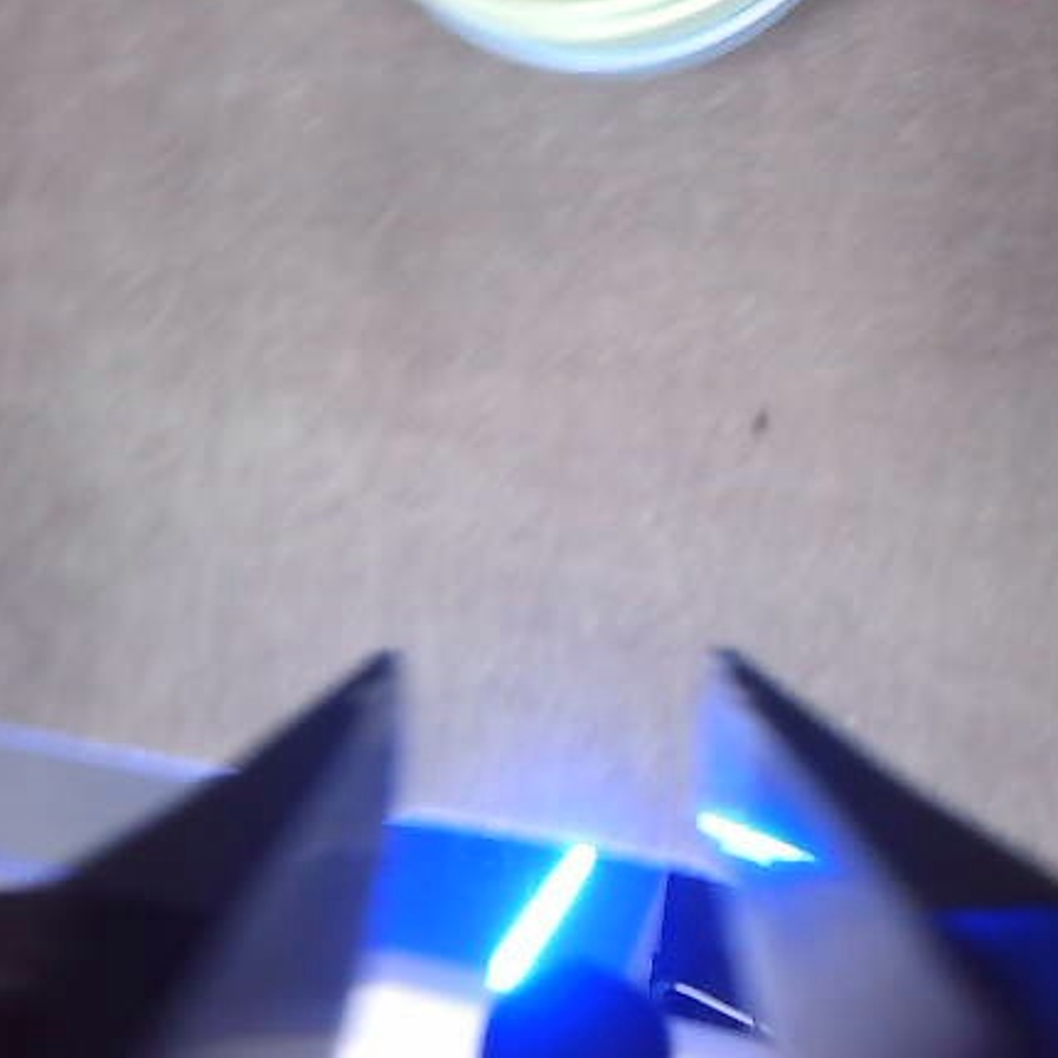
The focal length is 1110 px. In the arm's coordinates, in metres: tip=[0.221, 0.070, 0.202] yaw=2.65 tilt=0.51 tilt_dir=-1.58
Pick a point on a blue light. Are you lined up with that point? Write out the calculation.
Blue light: at (739, 837)
Spot straight below the gripper: (729, 620)
Error right in the picture ≈ 0.022 m
Error up in the picture ≈ -0.002 m
Picture right, in the arm's axes = (cos(yaw), sin(yaw)) = (cos(2.65), sin(2.65)) = (-0.882, 0.472)
Picture up, in the arm's axes = (-sin(yaw), cos(yaw)) = (-0.472, -0.882)
Move = error right × picture right + error up × picture up = 0.022 × (-0.882, 0.472) + (-0.002) × (-0.472, -0.882) = (-0.018, 0.012) m
Goal = tip + move = (0.221, 0.070) + (-0.018, 0.012) = (0.203, 0.082) m
Distance to move = √((-0.018)² + 0.012²) = 0.022 m
Lined up (within 0.02 m)? 0.022 ≥ 0.02, so no
